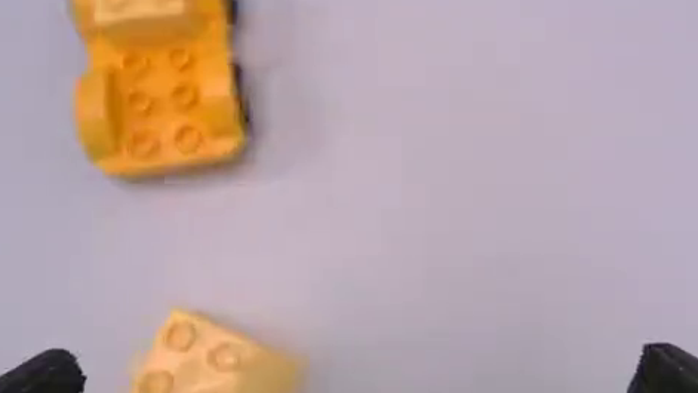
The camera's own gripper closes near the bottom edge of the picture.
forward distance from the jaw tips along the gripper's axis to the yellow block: 2 inches.
